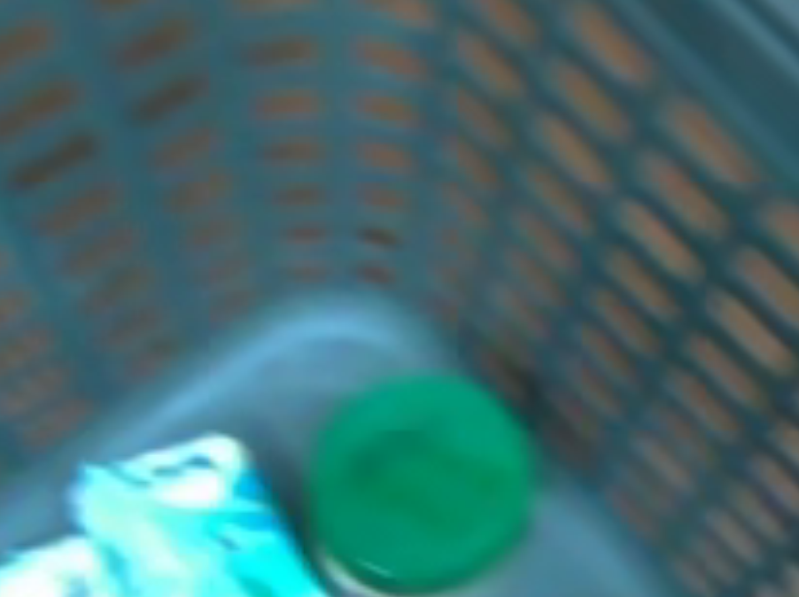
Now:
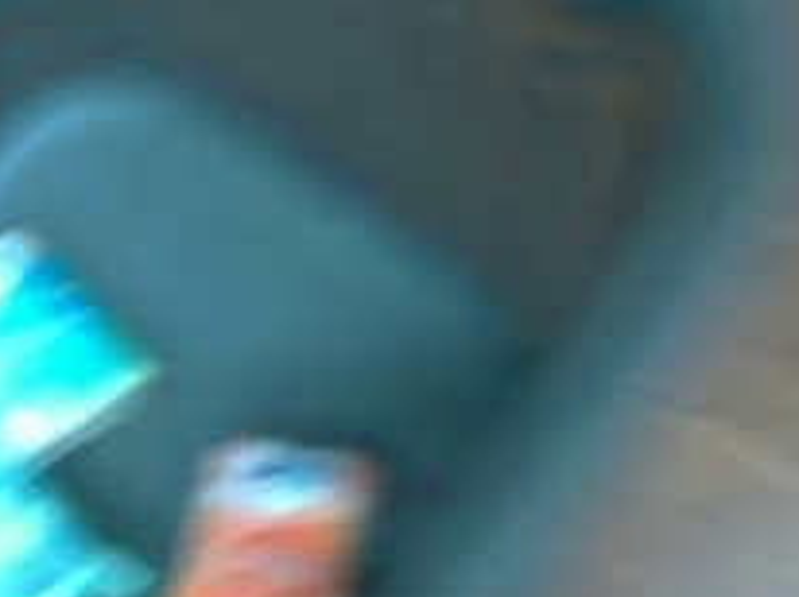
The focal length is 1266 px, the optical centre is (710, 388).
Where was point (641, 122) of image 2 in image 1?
out of view
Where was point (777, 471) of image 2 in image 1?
out of view
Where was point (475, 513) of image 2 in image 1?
out of view
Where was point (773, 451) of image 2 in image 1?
out of view
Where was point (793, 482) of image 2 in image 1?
out of view
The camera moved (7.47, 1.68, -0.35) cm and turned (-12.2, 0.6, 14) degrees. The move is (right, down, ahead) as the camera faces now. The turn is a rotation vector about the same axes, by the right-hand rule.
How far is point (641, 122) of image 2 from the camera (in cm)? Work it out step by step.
Same point in image 1: out of view, so can't triangulate
Estimated depth ≈ 29.5 cm
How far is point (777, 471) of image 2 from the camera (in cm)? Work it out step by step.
Same point in image 1: out of view, so can't triangulate
Estimated depth ≈ 51.2 cm
